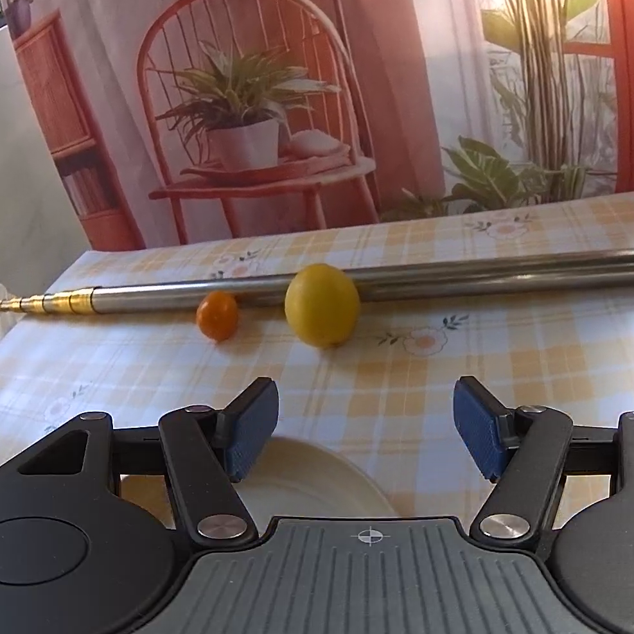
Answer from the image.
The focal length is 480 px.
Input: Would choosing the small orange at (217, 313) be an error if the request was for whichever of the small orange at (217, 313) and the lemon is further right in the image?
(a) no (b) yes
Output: (b) yes
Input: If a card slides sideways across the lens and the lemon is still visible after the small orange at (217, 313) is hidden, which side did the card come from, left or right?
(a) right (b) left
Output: (b) left
